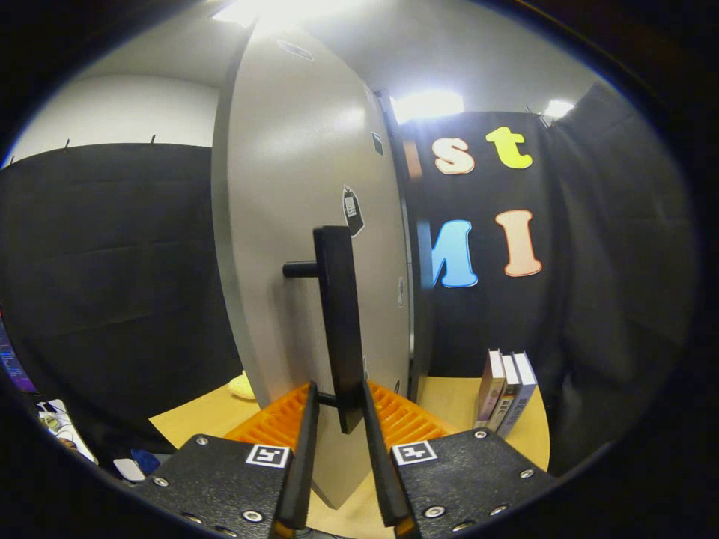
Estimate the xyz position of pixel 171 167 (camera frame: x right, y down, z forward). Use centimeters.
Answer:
(-94.0, -62.1, 86.8)

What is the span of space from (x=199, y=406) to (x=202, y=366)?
443 millimetres

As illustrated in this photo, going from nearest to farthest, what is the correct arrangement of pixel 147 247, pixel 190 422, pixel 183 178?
pixel 190 422
pixel 147 247
pixel 183 178

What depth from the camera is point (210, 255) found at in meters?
1.08

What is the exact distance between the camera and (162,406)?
27.65 inches

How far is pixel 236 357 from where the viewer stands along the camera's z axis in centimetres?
110.7

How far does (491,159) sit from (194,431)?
5.178 ft

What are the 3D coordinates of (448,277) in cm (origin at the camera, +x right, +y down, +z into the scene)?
(36.9, 3.5, 97.4)

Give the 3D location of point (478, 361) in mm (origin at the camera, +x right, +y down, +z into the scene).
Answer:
(534, 454, 924)

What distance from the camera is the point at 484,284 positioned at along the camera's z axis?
91.1cm

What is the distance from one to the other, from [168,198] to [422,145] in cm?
123.1

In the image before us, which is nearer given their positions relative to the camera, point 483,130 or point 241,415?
point 241,415

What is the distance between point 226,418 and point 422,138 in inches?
57.91

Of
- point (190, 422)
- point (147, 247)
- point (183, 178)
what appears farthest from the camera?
point (183, 178)

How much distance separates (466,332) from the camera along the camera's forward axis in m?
0.95

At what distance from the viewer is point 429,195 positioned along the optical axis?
97.7 cm

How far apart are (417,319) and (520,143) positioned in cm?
105.5

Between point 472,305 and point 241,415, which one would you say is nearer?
point 241,415

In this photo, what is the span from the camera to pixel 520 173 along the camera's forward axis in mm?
808

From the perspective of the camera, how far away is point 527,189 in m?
0.81

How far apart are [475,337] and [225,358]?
1219 mm

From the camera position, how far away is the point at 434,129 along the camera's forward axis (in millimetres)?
920
